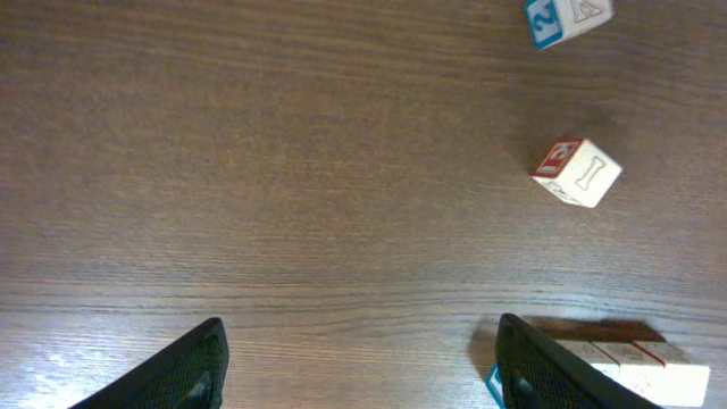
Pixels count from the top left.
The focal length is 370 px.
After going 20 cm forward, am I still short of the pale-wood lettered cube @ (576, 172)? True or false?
false
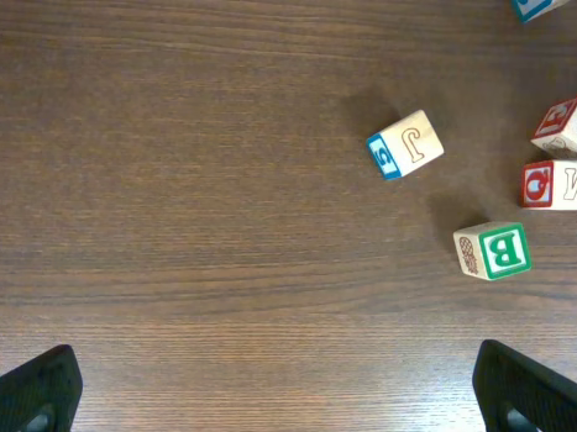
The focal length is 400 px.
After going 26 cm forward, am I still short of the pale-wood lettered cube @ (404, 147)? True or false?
false
